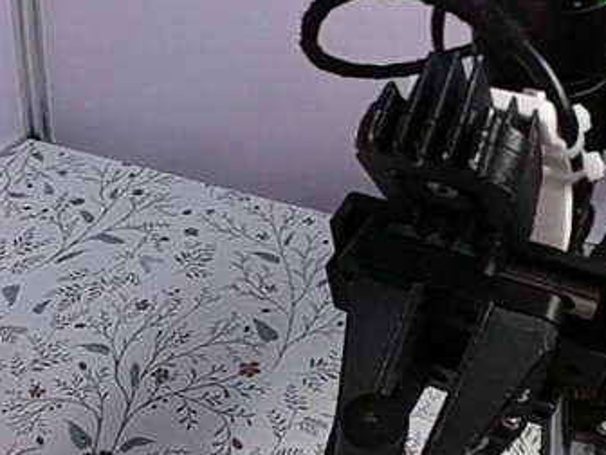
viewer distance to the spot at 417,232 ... 18.8 cm
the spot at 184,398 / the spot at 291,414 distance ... 8.7 cm
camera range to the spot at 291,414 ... 47.9 cm
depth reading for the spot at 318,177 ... 76.5 cm
